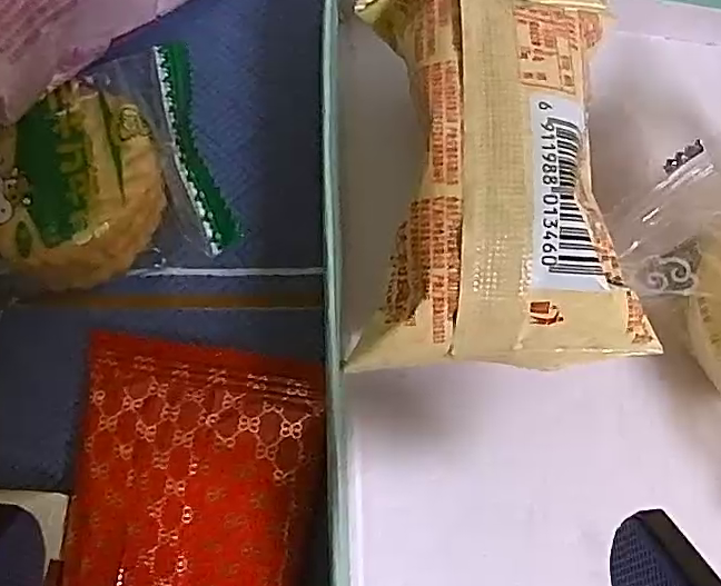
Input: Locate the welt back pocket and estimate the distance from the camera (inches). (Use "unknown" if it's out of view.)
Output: unknown
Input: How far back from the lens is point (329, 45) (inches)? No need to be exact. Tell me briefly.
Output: Roughly 6 inches from the viewpoint.
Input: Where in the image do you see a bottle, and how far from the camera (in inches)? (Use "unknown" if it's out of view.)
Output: unknown
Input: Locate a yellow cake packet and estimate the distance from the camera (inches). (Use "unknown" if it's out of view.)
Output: (486, 184), 5 inches
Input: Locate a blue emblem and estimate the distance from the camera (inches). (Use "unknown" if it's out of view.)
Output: unknown
